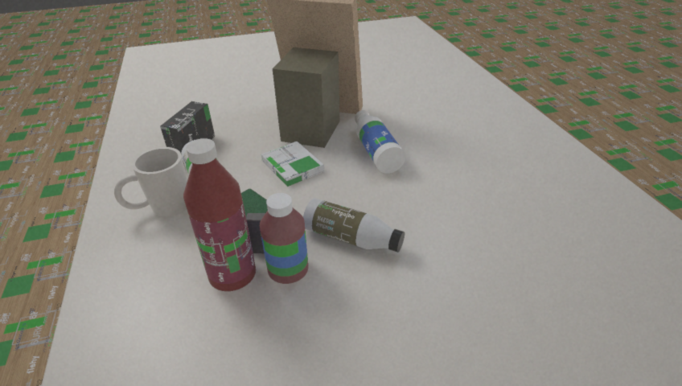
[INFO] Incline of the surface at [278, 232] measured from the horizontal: 57 degrees
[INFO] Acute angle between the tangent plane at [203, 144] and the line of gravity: 90 degrees
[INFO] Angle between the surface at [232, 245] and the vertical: 0 degrees
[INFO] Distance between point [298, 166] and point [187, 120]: 21.4 cm
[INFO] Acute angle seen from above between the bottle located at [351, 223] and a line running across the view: 26 degrees
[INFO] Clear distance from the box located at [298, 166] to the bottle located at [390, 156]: 8.2 cm
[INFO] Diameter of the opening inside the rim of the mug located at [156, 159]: 6.1 cm
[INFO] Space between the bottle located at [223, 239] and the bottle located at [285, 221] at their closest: 1.5 cm
